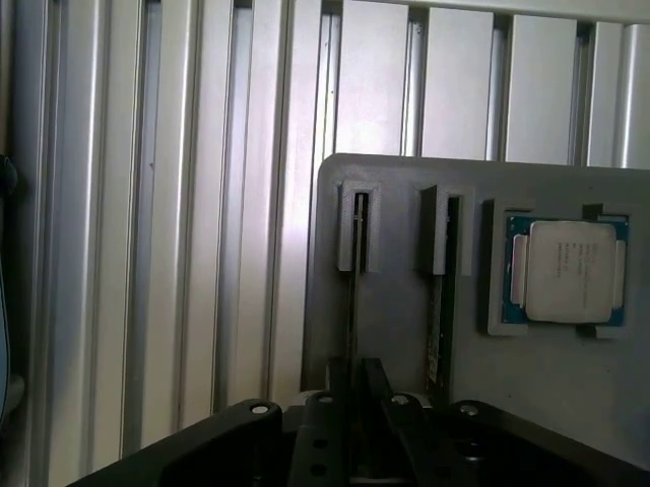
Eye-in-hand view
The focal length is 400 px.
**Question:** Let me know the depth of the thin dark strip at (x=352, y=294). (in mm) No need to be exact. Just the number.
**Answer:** 170

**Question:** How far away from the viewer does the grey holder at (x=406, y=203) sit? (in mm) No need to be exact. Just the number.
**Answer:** 176

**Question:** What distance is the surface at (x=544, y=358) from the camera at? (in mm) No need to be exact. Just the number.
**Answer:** 179

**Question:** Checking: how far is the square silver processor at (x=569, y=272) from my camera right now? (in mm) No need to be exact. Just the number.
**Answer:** 165

